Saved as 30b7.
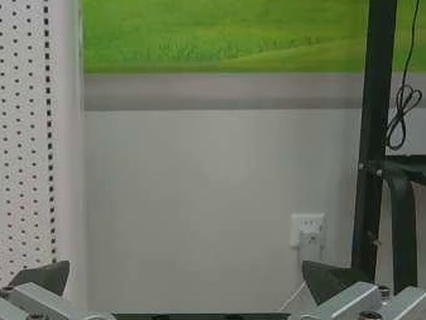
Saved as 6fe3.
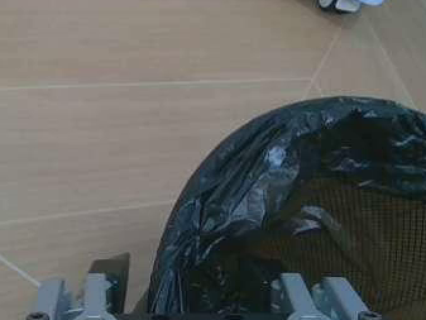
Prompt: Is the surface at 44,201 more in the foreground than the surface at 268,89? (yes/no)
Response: yes

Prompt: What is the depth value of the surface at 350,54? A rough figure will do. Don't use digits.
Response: six hundred ninety millimetres

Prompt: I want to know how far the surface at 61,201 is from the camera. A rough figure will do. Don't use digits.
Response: four hundred thirty-eight millimetres

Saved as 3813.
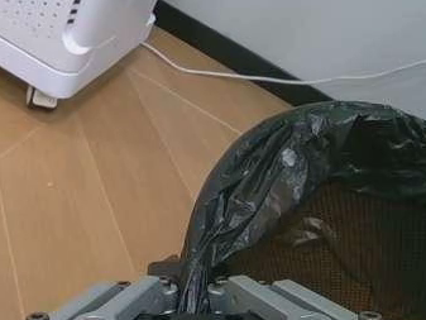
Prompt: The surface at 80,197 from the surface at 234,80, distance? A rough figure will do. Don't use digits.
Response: five hundred sixty millimetres

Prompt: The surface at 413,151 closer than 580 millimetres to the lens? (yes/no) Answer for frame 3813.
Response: yes

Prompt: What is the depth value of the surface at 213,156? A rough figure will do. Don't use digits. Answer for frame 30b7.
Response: one thousand one hundred eighty-eight millimetres

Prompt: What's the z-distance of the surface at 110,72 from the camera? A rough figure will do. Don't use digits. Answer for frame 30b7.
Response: one thousand one hundred eleven millimetres

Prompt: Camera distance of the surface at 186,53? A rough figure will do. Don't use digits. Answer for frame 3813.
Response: one thousand ninety-two millimetres

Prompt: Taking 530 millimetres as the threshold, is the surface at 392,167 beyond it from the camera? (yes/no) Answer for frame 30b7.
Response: yes

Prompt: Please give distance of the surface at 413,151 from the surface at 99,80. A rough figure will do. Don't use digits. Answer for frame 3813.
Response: six hundred ninety millimetres

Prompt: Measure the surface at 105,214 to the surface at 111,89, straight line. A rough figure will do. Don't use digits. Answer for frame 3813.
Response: three hundred one millimetres

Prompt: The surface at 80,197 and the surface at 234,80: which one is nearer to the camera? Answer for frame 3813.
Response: the surface at 80,197

